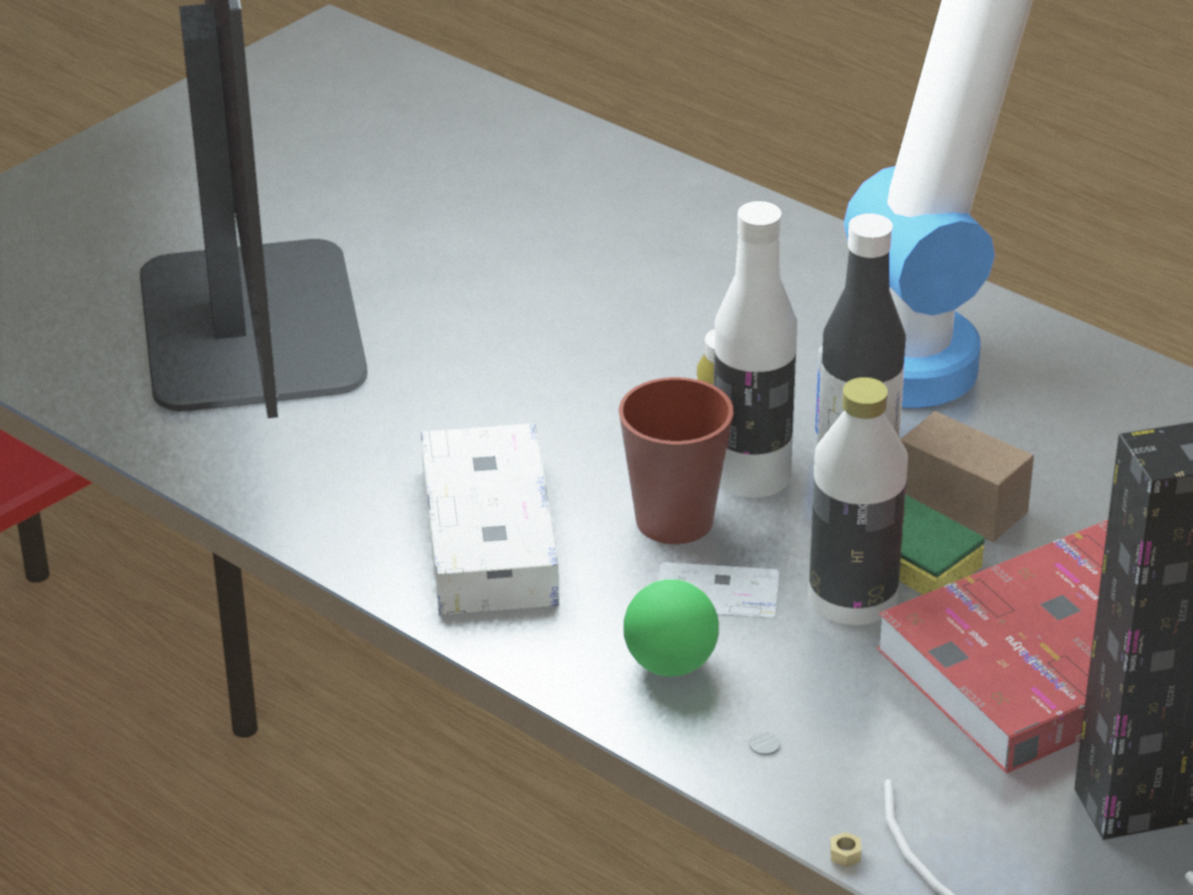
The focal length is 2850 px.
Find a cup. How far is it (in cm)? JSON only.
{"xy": [675, 455], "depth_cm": 202.6}
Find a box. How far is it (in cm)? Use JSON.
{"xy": [967, 475], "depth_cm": 207.0}
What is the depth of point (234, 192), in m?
2.225
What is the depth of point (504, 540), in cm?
203.2
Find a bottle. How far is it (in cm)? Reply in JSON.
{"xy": [858, 510], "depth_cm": 195.3}
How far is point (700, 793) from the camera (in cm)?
187.7
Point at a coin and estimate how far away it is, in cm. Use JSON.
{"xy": [764, 743], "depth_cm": 191.2}
